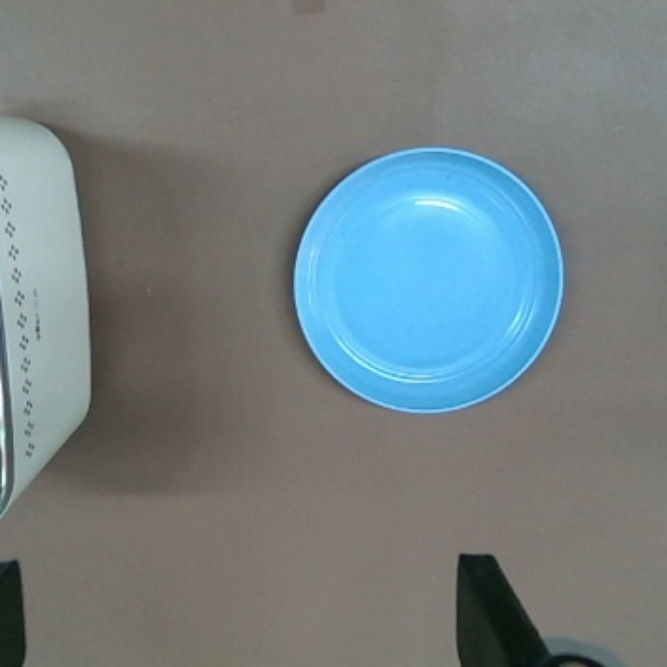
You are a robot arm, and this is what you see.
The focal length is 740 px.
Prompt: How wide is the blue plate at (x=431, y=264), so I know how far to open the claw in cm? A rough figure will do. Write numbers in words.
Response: twenty centimetres

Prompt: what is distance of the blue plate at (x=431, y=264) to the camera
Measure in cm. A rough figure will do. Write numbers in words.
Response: fifty-six centimetres

